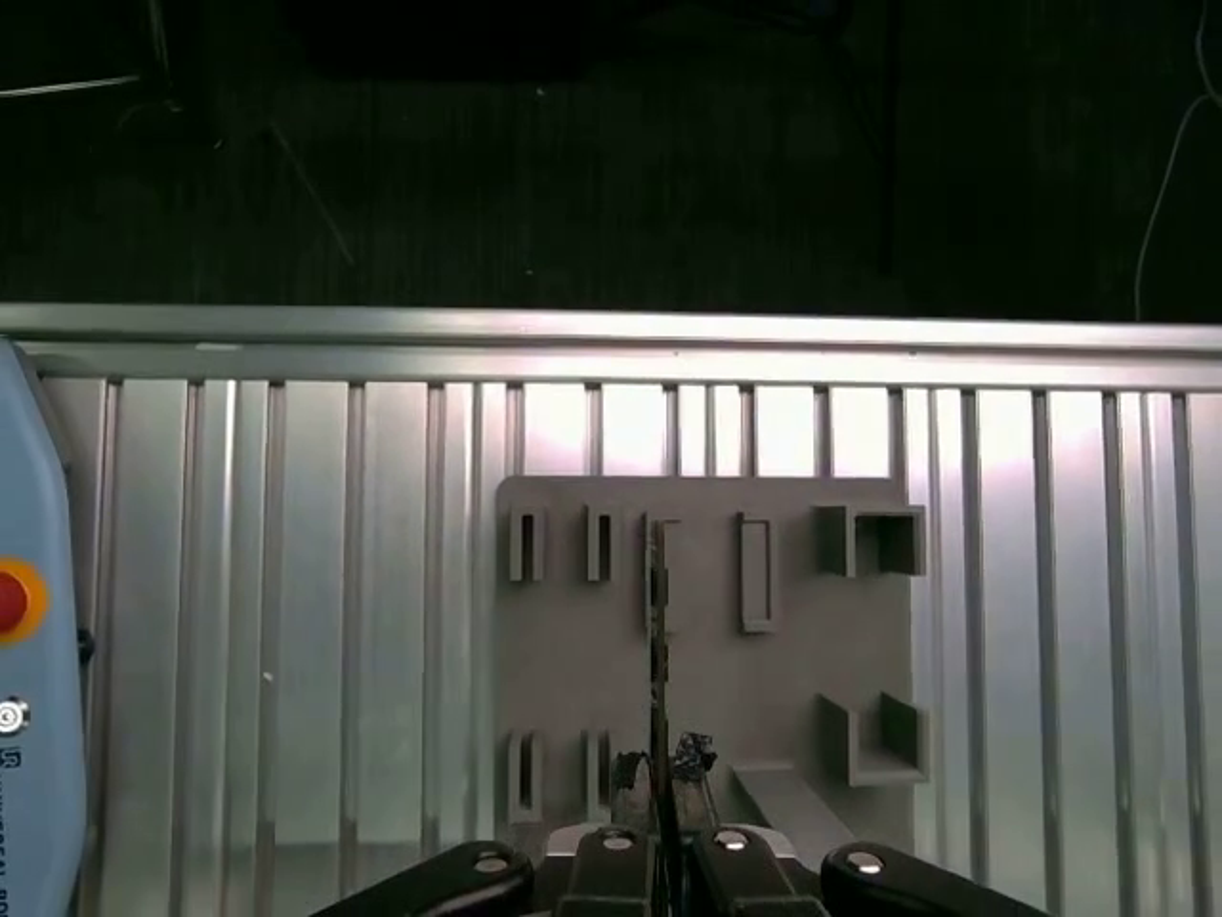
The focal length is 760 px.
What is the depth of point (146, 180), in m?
1.155
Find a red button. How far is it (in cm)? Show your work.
Location: (14, 602)
Opposite edges: (14, 577), (14, 629)
Size in the image = 629 - 577 = 52 px
Actual size: about 2.2 cm
Depth = focal length * actual size / size in the image = 760 * 2.2 / 52 = 32.2 cm
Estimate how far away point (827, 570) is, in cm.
37.1
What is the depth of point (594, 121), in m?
1.203
